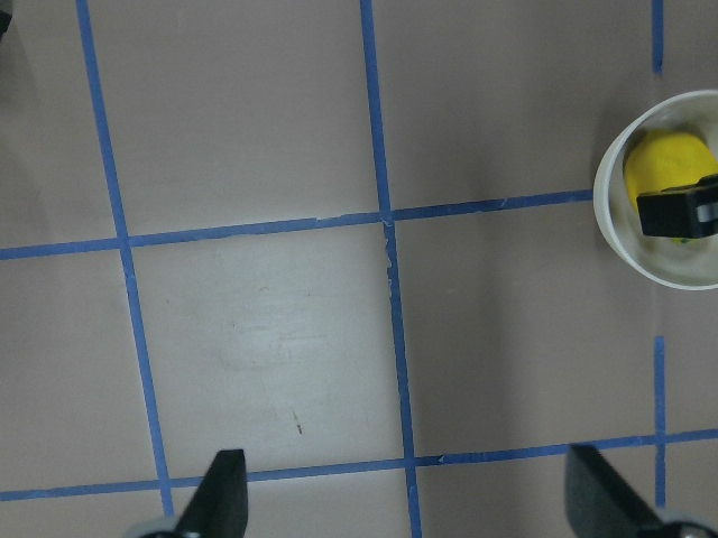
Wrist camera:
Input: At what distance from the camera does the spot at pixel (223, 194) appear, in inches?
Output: It's about 18.3 inches away.
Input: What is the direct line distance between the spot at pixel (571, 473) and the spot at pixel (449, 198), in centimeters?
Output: Roughly 34.5 centimeters.
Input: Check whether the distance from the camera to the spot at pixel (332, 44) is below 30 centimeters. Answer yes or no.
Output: no
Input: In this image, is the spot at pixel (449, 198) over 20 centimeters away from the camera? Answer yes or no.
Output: yes
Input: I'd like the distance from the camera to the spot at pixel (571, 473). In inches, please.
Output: The depth is 5.5 inches.
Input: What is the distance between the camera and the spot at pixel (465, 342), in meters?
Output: I'd say 0.485 meters.
